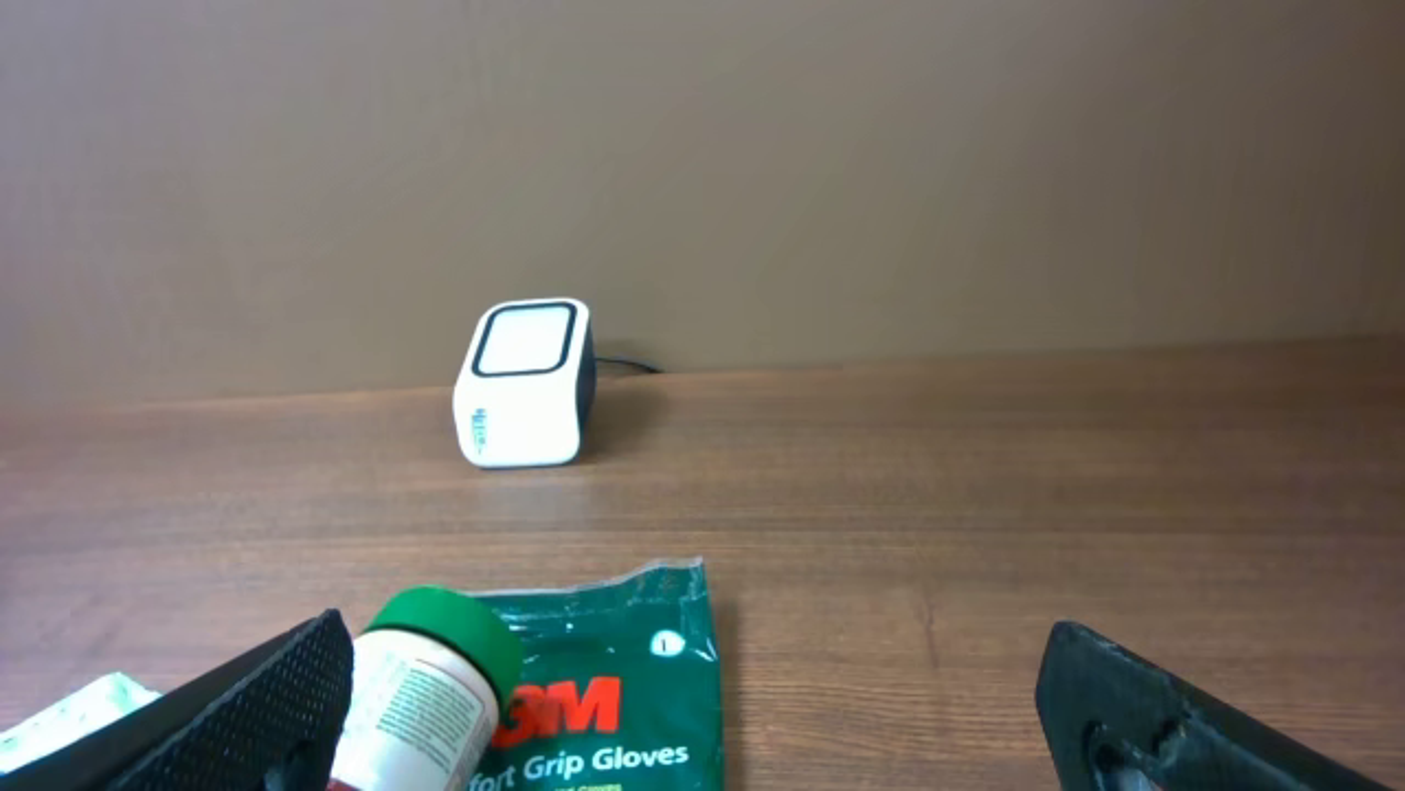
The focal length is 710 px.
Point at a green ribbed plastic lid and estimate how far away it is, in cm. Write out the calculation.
Pixel: (431, 611)
Endpoints: (392, 598), (519, 673)
Size in the image = √((519 - 392)² + (673 - 598)²) = 147 px
Physical size ≈ 5.9 cm
Depth = focal length × physical size / size in the image = 710 × 5.9 / 147 = 28.5 cm
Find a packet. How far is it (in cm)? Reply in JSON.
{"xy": [611, 721], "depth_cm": 29.1}
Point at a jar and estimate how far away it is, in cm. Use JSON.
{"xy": [435, 673], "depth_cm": 26.5}
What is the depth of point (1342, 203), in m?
0.54
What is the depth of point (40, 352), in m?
0.69
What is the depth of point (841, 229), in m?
0.57
